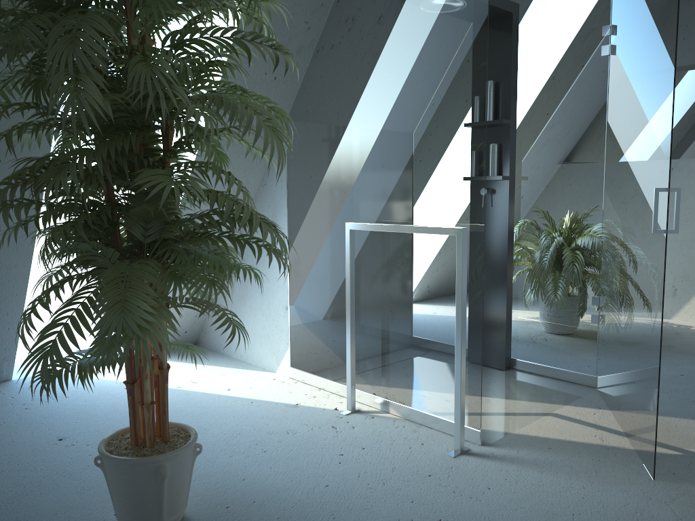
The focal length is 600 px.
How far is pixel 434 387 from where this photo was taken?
2518 mm

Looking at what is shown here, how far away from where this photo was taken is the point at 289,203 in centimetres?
313

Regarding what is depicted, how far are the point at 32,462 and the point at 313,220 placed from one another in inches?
62.2

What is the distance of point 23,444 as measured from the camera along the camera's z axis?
2.40 meters

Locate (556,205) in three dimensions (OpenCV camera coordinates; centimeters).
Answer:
(109, -29, 312)

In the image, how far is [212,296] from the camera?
375 cm

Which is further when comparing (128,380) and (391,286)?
(391,286)

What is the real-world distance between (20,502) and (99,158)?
1220 millimetres

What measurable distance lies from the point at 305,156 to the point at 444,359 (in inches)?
48.5

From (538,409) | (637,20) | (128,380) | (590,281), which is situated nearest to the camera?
(128,380)

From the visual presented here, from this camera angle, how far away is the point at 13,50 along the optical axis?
138 cm

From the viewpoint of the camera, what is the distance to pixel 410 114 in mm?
2491

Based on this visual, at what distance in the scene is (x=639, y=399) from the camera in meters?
2.26

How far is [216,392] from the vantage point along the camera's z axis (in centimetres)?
302

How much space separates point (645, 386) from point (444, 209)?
979 millimetres

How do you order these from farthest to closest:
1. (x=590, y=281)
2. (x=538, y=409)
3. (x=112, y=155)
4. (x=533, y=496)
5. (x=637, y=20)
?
(x=590, y=281) > (x=538, y=409) > (x=637, y=20) > (x=533, y=496) > (x=112, y=155)

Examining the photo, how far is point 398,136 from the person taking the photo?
255cm

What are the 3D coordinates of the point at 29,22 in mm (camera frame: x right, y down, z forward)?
(-752, -564, 1423)

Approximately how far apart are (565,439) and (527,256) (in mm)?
1137

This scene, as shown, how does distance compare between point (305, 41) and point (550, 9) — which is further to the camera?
point (550, 9)

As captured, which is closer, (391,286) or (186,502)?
(186,502)

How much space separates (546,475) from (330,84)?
1.90 metres

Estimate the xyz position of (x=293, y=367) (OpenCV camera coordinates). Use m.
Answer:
(-0.29, 0.57, 3.22)
